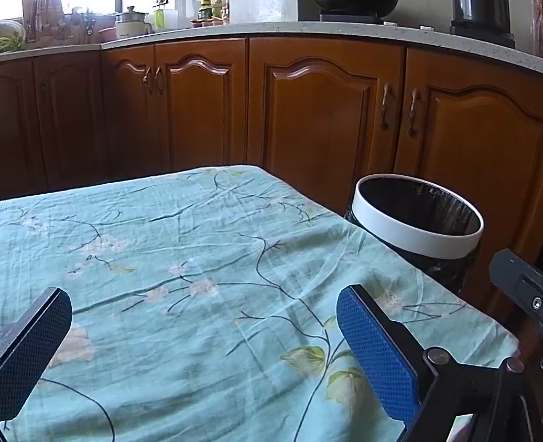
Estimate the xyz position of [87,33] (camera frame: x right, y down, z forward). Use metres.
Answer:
(-1.017, -1.085, 1.413)

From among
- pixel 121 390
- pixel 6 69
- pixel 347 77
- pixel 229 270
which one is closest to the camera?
pixel 121 390

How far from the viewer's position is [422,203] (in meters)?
0.500

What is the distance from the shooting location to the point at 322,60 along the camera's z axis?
737mm

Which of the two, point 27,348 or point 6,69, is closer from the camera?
point 27,348

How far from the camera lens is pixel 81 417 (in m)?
0.144

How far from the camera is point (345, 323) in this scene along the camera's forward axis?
113 millimetres

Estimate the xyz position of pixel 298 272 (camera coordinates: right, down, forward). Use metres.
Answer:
(0.027, 0.050, 0.310)

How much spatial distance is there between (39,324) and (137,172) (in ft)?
4.724

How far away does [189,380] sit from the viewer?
0.190 meters

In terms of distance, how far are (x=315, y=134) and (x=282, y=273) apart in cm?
60.5

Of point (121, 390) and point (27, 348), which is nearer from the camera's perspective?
point (27, 348)

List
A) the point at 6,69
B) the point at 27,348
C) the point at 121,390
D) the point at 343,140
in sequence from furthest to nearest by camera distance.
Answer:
the point at 6,69, the point at 343,140, the point at 121,390, the point at 27,348

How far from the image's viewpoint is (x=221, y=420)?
0.549 feet

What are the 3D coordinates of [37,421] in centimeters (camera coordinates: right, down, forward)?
(-13.0, 12.8, 12.9)

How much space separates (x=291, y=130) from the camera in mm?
870

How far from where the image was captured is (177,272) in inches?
11.48

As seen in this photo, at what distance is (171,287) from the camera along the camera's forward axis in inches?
10.70

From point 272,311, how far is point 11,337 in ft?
0.702

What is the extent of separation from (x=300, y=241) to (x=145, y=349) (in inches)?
8.06

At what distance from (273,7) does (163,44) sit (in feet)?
1.454

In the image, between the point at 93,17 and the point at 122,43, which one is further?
the point at 93,17

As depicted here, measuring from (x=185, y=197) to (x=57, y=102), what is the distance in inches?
47.56
